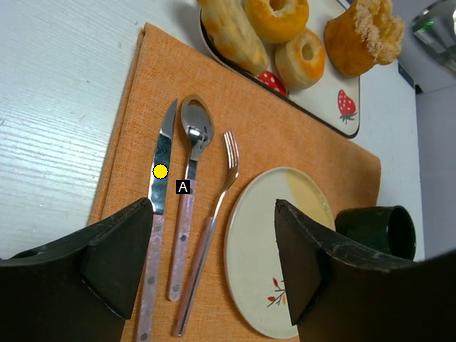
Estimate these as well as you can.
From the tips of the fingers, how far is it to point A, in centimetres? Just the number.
13.2
